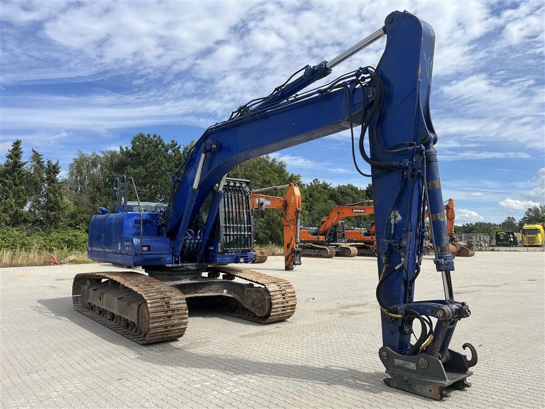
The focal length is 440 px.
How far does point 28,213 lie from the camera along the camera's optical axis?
34375 millimetres

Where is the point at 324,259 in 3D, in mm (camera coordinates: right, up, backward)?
(2951, -3100, -24922)

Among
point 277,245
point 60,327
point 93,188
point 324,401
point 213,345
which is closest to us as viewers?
point 324,401

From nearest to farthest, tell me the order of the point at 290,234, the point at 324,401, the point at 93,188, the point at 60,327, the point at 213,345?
the point at 324,401 → the point at 213,345 → the point at 60,327 → the point at 290,234 → the point at 93,188

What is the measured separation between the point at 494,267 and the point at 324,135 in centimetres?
1761

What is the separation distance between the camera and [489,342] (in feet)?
21.9

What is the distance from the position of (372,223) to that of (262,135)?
92.1 ft

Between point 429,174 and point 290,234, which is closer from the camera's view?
point 429,174

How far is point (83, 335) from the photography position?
743 centimetres

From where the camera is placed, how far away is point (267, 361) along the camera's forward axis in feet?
18.9

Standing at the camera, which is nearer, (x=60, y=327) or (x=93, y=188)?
(x=60, y=327)

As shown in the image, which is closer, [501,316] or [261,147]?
[261,147]

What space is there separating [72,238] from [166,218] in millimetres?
21149

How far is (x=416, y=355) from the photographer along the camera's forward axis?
4.57m

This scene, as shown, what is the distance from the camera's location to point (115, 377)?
5.21 meters

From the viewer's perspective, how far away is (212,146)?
7520 millimetres

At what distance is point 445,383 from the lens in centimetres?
434

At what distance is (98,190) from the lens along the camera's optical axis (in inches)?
1908

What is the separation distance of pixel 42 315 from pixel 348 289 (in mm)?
7744

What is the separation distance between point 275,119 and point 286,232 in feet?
43.5

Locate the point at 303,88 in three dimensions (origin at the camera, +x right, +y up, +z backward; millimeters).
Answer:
(445, 1690, -6434)

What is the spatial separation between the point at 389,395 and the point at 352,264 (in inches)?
672

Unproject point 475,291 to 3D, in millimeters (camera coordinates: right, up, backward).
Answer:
(5581, -2398, -12203)
